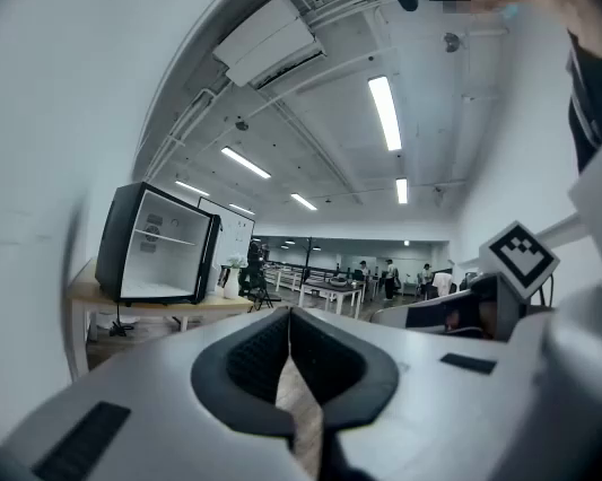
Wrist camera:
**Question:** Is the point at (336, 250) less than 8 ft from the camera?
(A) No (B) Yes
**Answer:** A

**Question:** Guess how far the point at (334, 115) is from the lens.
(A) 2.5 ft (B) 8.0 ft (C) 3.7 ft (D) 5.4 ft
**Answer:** B

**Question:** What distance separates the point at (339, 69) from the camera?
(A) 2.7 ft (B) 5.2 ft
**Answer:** B

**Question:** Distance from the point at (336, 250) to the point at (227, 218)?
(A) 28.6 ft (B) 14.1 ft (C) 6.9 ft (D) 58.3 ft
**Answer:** B

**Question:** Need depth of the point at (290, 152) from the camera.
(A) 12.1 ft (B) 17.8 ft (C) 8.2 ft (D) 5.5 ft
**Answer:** A

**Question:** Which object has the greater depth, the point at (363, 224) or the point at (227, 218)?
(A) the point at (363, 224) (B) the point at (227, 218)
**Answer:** A

